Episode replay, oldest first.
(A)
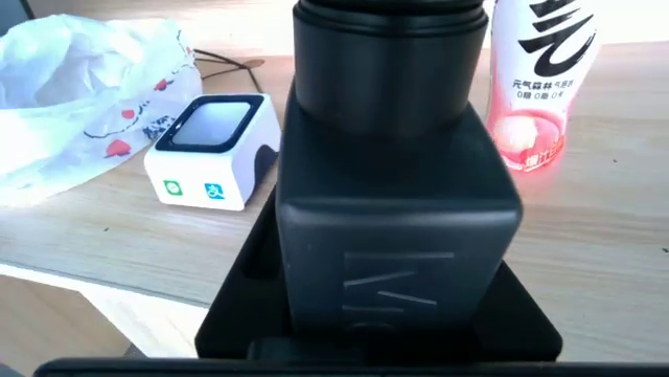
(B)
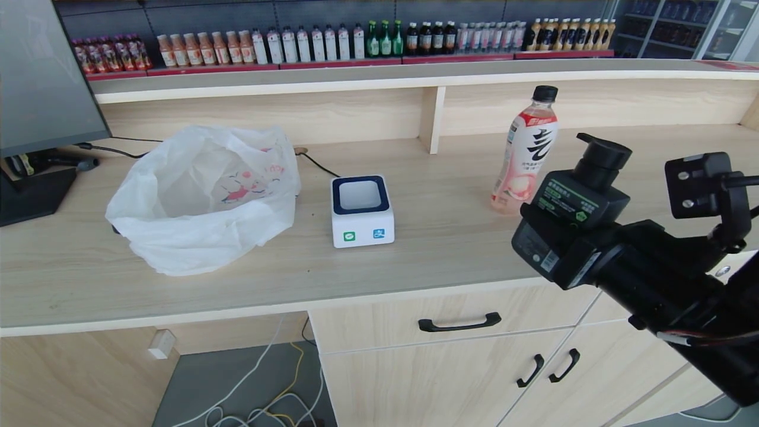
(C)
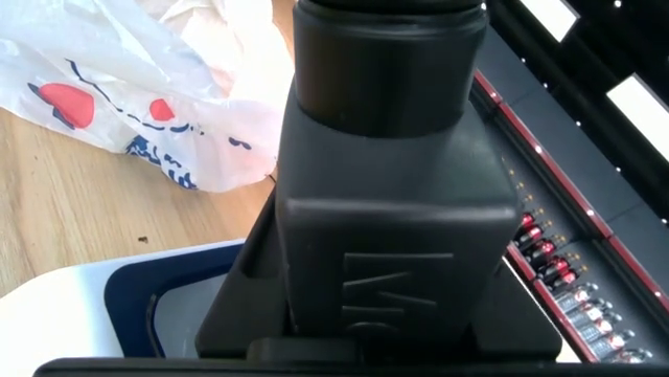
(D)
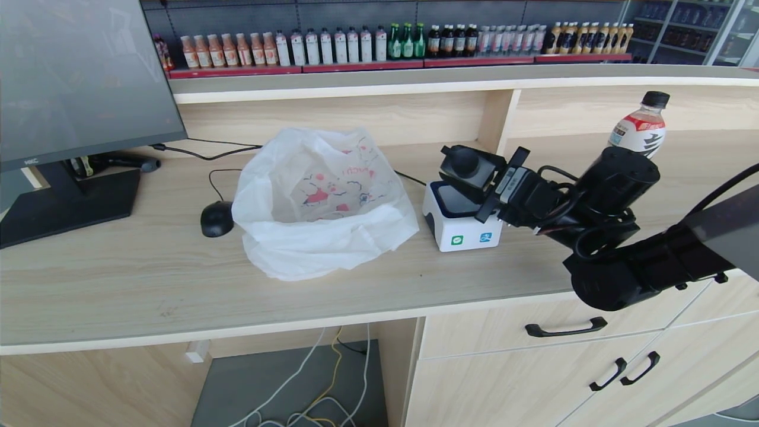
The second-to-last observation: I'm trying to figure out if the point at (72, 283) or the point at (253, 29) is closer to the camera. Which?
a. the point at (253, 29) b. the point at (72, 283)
b. the point at (72, 283)
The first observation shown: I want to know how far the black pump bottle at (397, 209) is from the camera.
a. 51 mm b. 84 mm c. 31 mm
a. 51 mm
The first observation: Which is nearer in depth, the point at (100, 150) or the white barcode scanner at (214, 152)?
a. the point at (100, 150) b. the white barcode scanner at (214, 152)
b. the white barcode scanner at (214, 152)
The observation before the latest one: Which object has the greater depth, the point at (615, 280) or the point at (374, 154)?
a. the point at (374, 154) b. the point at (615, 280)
b. the point at (615, 280)
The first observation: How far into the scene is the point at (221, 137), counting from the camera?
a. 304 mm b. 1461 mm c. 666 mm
a. 304 mm
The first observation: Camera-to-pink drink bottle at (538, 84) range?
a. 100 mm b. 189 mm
b. 189 mm
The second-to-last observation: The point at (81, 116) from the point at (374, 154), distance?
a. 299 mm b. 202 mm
b. 202 mm
